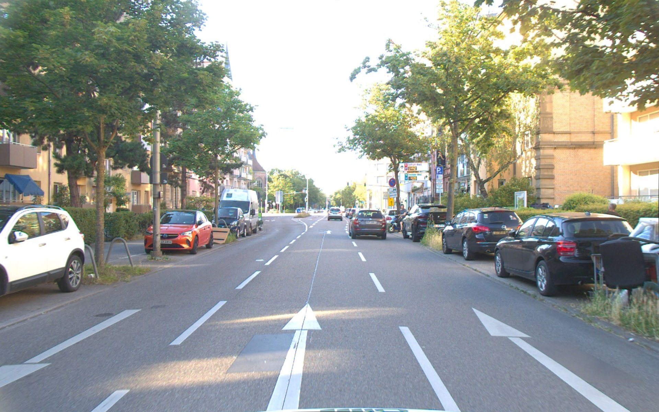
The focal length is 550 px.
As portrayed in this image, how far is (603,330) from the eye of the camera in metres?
7.37

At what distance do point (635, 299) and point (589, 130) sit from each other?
3013 cm

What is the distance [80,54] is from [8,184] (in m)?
23.0

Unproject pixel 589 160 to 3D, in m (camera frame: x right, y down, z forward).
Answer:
(16.19, -2.56, 35.21)

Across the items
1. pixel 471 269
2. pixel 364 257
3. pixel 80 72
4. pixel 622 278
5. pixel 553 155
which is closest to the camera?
pixel 622 278

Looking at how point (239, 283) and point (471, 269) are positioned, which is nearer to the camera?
point (239, 283)

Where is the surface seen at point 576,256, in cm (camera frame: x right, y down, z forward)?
(412, 88, 946)

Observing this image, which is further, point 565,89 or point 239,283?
point 565,89

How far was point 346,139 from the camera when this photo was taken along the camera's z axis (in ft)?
121

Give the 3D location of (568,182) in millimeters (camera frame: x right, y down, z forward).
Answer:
(14878, -1223, 35215)

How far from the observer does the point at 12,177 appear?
27466 millimetres

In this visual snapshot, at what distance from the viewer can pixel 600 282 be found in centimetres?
848

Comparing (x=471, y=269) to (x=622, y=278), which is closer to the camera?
(x=622, y=278)

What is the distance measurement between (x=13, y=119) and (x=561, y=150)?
32.0m

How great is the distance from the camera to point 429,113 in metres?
25.6

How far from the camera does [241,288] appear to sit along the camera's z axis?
10.7 m

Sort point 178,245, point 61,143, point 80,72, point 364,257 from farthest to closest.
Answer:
point 61,143
point 178,245
point 364,257
point 80,72

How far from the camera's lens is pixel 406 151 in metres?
36.2

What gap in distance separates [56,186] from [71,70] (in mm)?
26710

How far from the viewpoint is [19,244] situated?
8770 mm

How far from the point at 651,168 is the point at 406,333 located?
2625 centimetres

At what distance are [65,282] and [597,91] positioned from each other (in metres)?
9.42

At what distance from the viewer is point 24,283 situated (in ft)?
29.9
